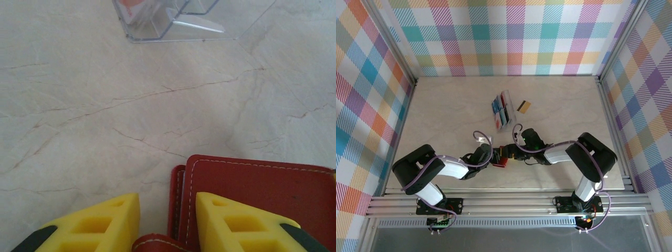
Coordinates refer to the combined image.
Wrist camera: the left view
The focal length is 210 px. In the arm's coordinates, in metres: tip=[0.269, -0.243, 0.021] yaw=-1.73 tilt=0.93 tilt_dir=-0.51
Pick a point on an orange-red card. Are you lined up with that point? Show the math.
Orange-red card: at (138, 8)
Where the gripper would land if it went straight down: (157, 205)
Offset right in the image ≈ -0.020 m
Offset up in the image ≈ 0.108 m
Image right, in the arm's axes = (cos(yaw), sin(yaw)) = (cos(-1.73), sin(-1.73)) = (-0.159, -0.987)
Image up, in the arm's axes = (-sin(yaw), cos(yaw)) = (0.987, -0.159)
Move = offset right × image right + offset up × image up = -0.020 × (-0.159, -0.987) + 0.108 × (0.987, -0.159) = (0.110, 0.003) m
New position = tip + move = (0.269, -0.243) + (0.110, 0.003) = (0.379, -0.240) m
Distance to move = √(0.110² + 0.003²) = 0.110 m
Lined up (within 0.02 m)? 0.110 ≥ 0.02, so no
